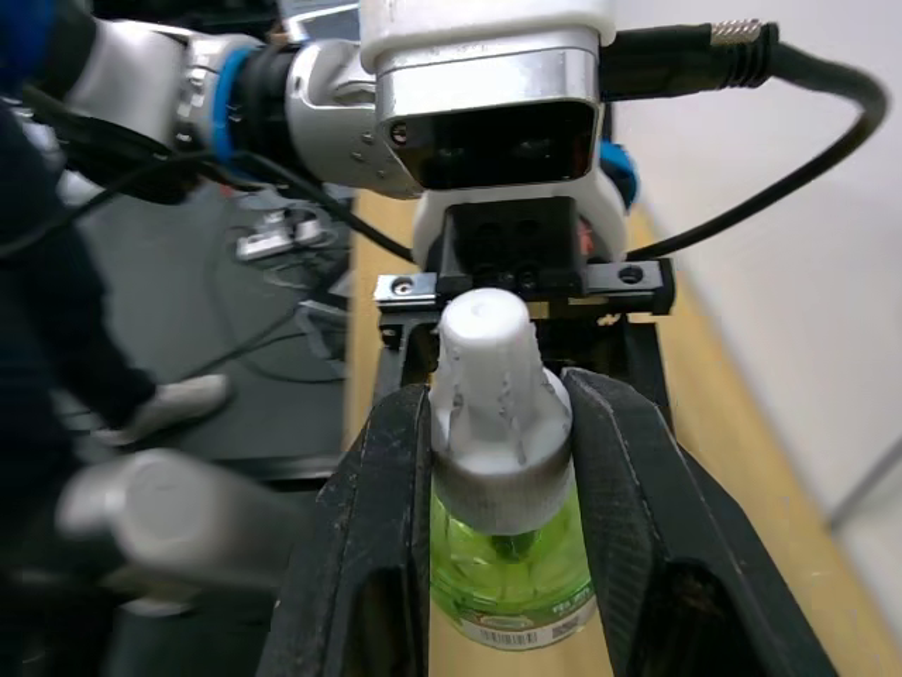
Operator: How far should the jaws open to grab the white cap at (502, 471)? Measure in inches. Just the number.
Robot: 0.9
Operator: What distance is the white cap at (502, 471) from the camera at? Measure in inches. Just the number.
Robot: 3.4
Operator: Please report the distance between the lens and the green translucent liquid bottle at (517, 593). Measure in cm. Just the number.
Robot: 10.8
